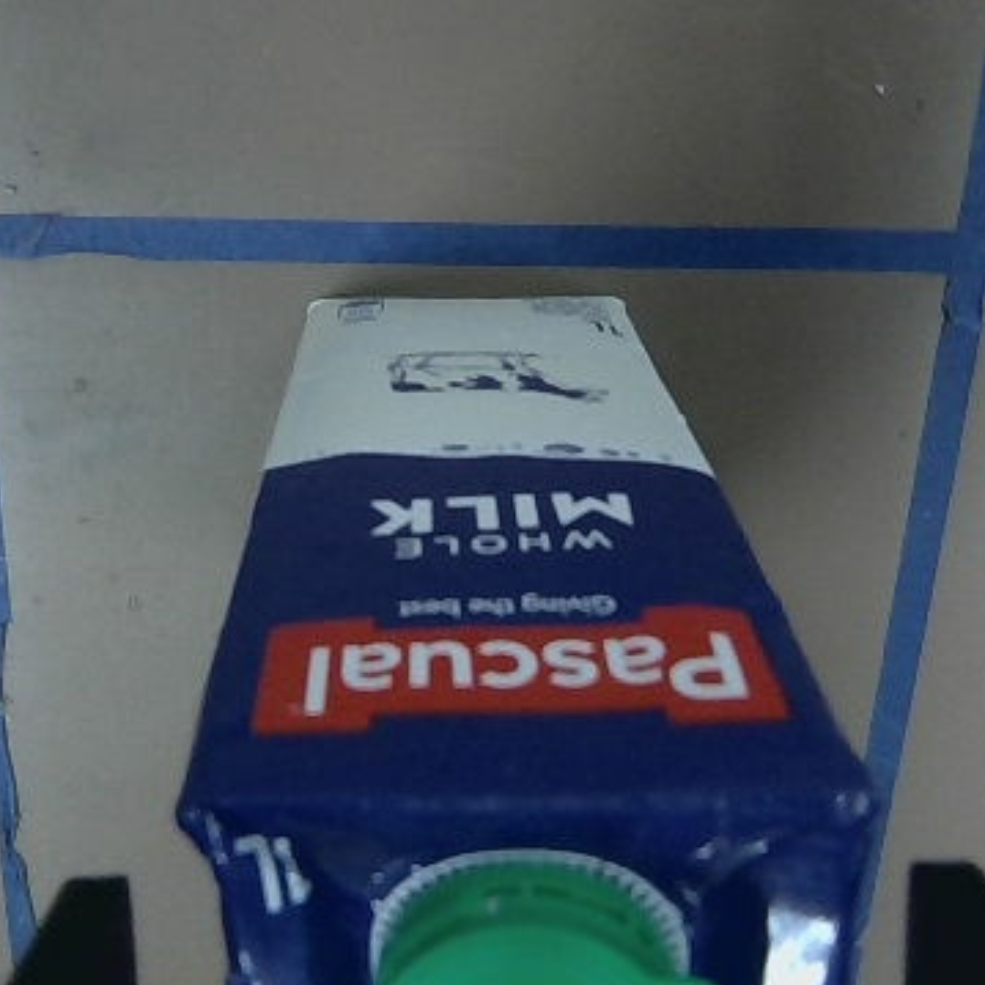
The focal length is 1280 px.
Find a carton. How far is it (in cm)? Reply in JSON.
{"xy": [530, 805], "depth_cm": 12.7}
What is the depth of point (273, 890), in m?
0.13
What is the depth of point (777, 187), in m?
0.29
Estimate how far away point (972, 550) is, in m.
0.32
